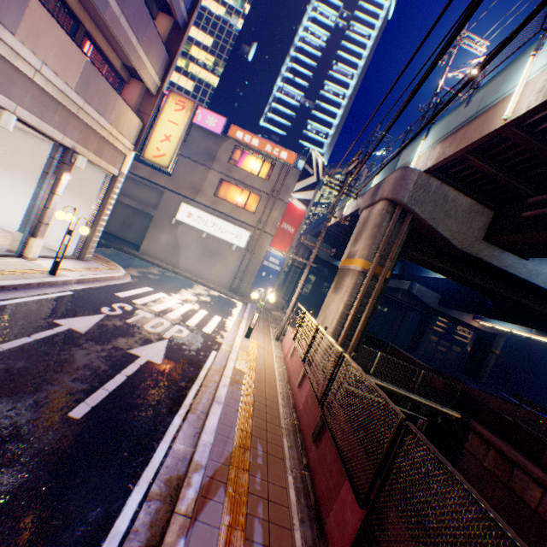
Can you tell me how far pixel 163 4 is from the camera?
12.0m

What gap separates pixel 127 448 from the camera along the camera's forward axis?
4203mm

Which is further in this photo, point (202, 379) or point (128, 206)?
point (128, 206)

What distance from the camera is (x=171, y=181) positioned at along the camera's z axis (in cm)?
2261

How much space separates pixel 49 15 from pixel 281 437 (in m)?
11.7

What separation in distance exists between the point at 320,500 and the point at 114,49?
51.4ft

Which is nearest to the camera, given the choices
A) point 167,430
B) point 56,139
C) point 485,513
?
point 485,513

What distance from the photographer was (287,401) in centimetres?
748

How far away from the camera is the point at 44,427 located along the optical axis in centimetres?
395

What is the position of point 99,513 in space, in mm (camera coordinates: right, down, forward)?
(-2028, 2796, 3189)

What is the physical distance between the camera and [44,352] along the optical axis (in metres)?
5.56

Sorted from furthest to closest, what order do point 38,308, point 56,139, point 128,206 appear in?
1. point 128,206
2. point 56,139
3. point 38,308

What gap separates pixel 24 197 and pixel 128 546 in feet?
49.2

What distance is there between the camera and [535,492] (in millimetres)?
10336

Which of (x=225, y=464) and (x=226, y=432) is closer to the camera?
(x=225, y=464)

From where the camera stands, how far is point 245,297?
23.6 m

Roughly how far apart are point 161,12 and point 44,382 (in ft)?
52.2

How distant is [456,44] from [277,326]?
1866 cm

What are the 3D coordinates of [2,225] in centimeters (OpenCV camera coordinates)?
(-1228, -219, 1241)

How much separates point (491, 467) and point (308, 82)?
58028 millimetres

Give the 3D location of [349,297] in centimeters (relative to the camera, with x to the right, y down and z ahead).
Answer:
(329, 106, 1191)

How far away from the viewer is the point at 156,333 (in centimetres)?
880

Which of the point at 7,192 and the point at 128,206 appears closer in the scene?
the point at 7,192
